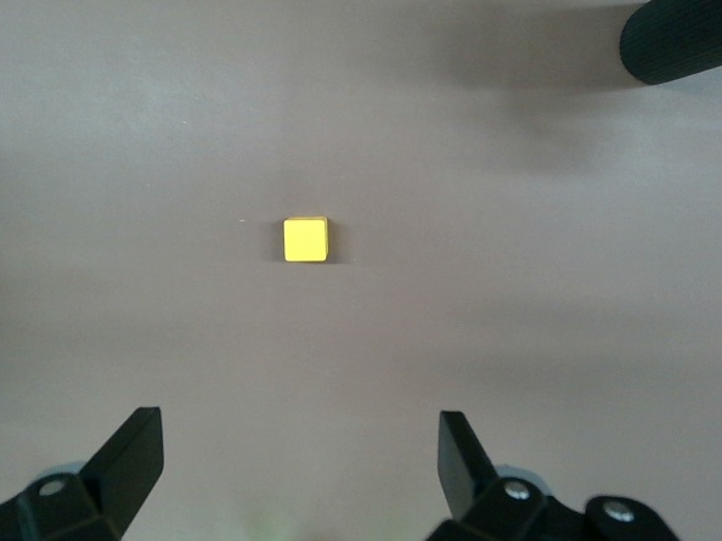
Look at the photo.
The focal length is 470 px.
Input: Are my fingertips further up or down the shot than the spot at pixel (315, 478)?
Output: The fingertips are further up in the shot.
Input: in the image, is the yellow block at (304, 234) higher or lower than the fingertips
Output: In the image, the yellow block at (304, 234) appears higher than the fingertips.
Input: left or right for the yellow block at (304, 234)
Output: Left, judging by the image.
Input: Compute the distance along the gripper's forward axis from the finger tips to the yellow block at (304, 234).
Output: About 40.8 centimetres, forward only.
